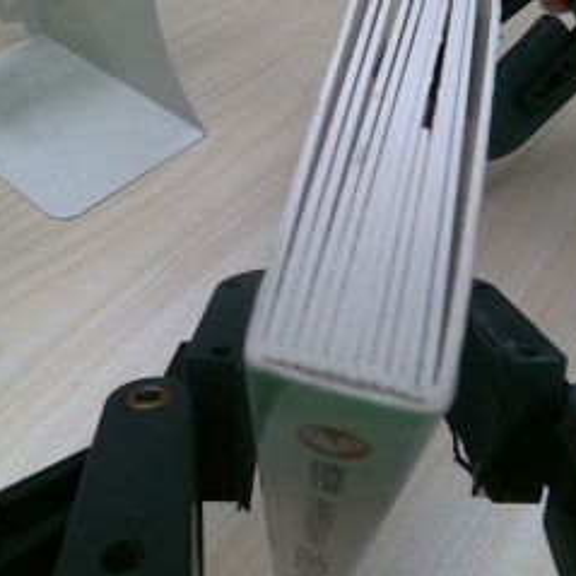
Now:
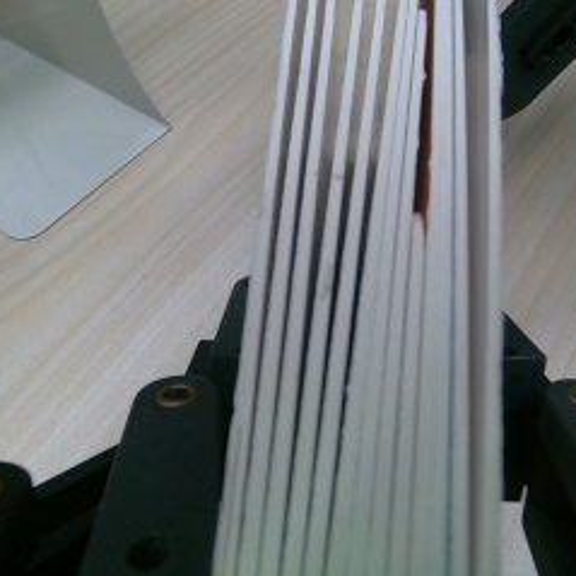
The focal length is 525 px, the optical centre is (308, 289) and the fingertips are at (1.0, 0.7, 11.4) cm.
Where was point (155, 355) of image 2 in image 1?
[179, 332]
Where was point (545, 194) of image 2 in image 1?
[551, 222]
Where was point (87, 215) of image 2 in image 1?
[123, 203]
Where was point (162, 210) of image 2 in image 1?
[194, 205]
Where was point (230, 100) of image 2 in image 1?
[263, 114]
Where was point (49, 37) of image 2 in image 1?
[102, 43]
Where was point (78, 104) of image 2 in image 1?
[121, 106]
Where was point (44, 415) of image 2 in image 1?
[69, 378]
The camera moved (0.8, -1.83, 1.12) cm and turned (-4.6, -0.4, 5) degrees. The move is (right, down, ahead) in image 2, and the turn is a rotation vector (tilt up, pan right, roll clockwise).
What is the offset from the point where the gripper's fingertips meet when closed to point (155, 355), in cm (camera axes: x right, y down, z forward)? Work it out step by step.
Same point in image 1: (179, 332)
Lens distortion: small
With the camera's turn undone = (179, 332) rotated by (4.6, 0.4, -5) degrees = (186, 301)
Parallax in y = 301 - 355 = -54 px
Pixels from centre = 301 - 289 = 12 px
Depth = (focal length * move down - pixels from centre * move ahead) / parallax = (525 * (-1.83) - 12 * 1.12) / (-54) = (-960.75 - 13.44) / (-54) = -974.19 / (-54) = 18.0 cm
Right of the camera = (x - centre x) * depth / focal length = (155 - 308) * 18.0 / 525 = -5.2 cm
Down from the camera = (y - centre y) * depth / focal length = (355 - 289) * 18.0 / 525 = 2.3 cm
From the fingertips = (right, down, depth) - fingertips = (-5.2, 2.3, 18.0) - (1.0, 0.7, 11.4) = (-6.2, 1.6, 6.6) cm
Between the fingers? no
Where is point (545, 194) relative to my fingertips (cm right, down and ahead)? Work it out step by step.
Same point in image 1: (551, 222)
Lens distortion: small
With the camera's turn undone = (551, 222) rotated by (4.6, 0.4, -5) degrees = (550, 157)
Parallax in y = 157 - 194 = -37 px
Pixels from centre = 157 - 289 = -132 px
Depth = (focal length * move down - pixels from centre * move ahead) / parallax = (525 * (-1.83) - (-132) * 1.12) / (-37) = (-960.75 - (-147.84)) / (-37) = -812.91 / (-37) = 22.0 cm
Right of the camera = (x - centre x) * depth / focal length = (545 - 308) * 22.0 / 525 = 9.9 cm
Down from the camera = (y - centre y) * depth / focal length = (194 - 289) * 22.0 / 525 = -4.0 cm
From the fingertips = (right, down, depth) - fingertips = (9.9, -4.0, 22.0) - (1.0, 0.7, 11.4) = (8.9, -4.7, 10.6) cm
Between the fingers? no
